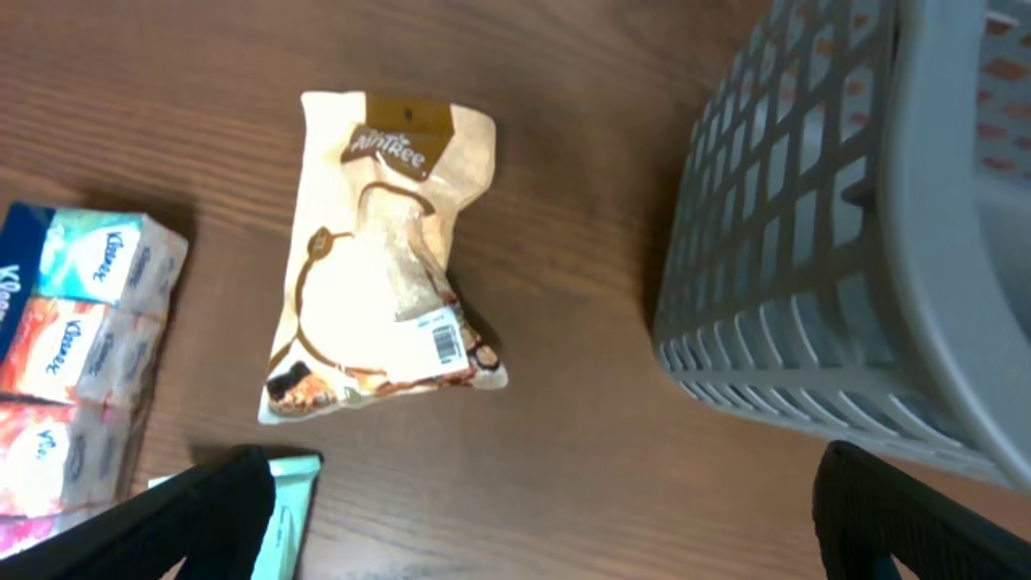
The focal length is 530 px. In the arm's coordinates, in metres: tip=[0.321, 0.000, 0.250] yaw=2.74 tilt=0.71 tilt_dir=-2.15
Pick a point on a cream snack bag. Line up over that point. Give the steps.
Cream snack bag: at (377, 339)
Where the gripper would land: (457, 435)
Offset right in the picture ≈ -0.053 m
Offset up in the picture ≈ 0.059 m
Picture right, in the arm's axes = (cos(yaw), sin(yaw)) = (cos(2.74), sin(2.74)) = (-0.920, 0.391)
Picture up, in the arm's axes = (-sin(yaw), cos(yaw)) = (-0.391, -0.920)
Move = offset right × picture right + offset up × picture up = -0.053 × (-0.920, 0.391) + 0.059 × (-0.391, -0.920) = (0.026, -0.075) m
Goal = tip + move = (0.321, 0.000) + (0.026, -0.075) = (0.347, -0.075) m
Distance to move = √(0.026² + (-0.075)²) = 0.079 m
Lined up already (within 0.02 m)? 0.079 ≥ 0.02, so no
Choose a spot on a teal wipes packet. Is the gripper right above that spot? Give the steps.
Teal wipes packet: at (295, 469)
Where the gripper would land: (457, 435)
Offset right in the picture ≈ -0.099 m
Offset up in the picture ≈ -0.020 m
Picture right, in the arm's axes = (cos(yaw), sin(yaw)) = (cos(2.74), sin(2.74)) = (-0.920, 0.391)
Picture up, in the arm's axes = (-sin(yaw), cos(yaw)) = (-0.391, -0.920)
Move = offset right × picture right + offset up × picture up = -0.099 × (-0.920, 0.391) + (-0.020) × (-0.391, -0.920) = (0.099, -0.020) m
Goal = tip + move = (0.321, 0.000) + (0.099, -0.020) = (0.420, -0.020) m
Distance to move = √(0.099² + (-0.020)²) = 0.101 m
Lined up (within 0.02 m)? 0.101 ≥ 0.02, so no
